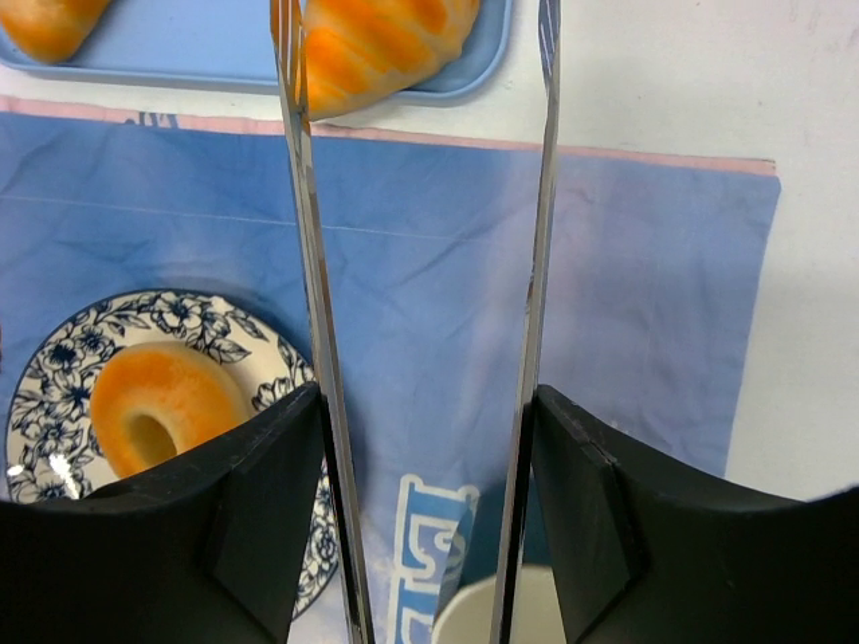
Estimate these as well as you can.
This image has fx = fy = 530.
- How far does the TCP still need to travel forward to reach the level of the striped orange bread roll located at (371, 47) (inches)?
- Counting only the direction the gripper points, the striped orange bread roll located at (371, 47) is ahead of the jaw tips by 6.6 in.
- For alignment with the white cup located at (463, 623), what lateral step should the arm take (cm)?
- Compared with the fingertips, the white cup located at (463, 623) sits off to the side by 1.5 cm to the right.
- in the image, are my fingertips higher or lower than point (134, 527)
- In the image, the fingertips appear higher than point (134, 527).
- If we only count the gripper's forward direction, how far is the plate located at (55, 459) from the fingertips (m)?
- Only counting the approach direction, the plate located at (55, 459) is forward of the fingertip plane by 0.063 m.
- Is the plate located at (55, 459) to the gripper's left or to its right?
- The lateral correction needed for the plate located at (55, 459) is to the left.
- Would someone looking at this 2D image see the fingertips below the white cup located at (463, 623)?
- No.
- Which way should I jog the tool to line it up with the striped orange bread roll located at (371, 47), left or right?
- The lateral correction needed for the striped orange bread roll located at (371, 47) is to the left.
